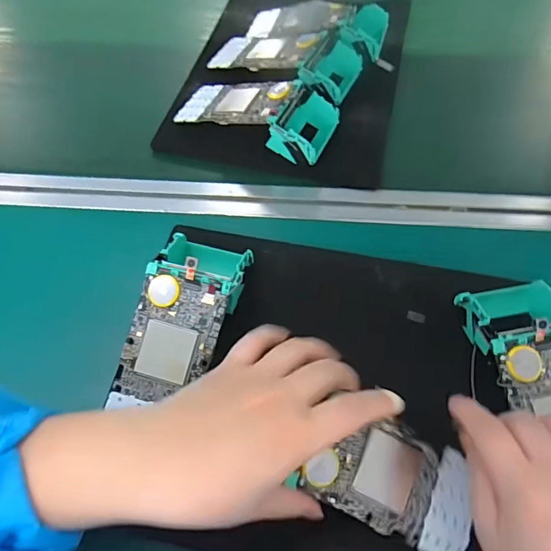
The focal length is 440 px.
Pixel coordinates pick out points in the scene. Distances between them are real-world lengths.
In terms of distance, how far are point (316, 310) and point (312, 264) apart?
51 millimetres

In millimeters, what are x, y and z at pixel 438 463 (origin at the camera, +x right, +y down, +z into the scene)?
(111, 128, 301)

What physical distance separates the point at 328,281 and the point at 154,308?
0.484 ft

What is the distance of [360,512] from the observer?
27.4 cm

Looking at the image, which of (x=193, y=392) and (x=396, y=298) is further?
(x=396, y=298)

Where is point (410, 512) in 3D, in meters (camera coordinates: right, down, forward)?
(0.087, 0.152, 0.285)

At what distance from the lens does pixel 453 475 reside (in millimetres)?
299

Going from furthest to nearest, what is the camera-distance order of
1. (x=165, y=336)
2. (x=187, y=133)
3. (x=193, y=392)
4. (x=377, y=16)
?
1. (x=377, y=16)
2. (x=187, y=133)
3. (x=165, y=336)
4. (x=193, y=392)

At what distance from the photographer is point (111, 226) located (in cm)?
120.9

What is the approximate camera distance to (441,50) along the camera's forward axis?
41.68 inches

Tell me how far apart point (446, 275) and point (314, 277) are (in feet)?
0.396

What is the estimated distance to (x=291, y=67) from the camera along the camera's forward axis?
48.3 centimetres

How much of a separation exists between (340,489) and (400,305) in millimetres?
162

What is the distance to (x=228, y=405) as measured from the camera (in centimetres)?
24.4

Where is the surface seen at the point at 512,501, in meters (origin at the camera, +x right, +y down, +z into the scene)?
(0.129, 0.123, 0.240)

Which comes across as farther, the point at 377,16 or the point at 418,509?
the point at 377,16

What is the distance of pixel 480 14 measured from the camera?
0.982 meters

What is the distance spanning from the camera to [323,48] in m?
0.498

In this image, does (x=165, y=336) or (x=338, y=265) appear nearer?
(x=165, y=336)

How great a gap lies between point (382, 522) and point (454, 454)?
6.9 cm

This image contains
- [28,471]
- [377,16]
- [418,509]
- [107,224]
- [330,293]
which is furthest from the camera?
[107,224]

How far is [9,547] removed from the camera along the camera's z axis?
22.1 cm

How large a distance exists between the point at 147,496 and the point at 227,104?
1.272 feet
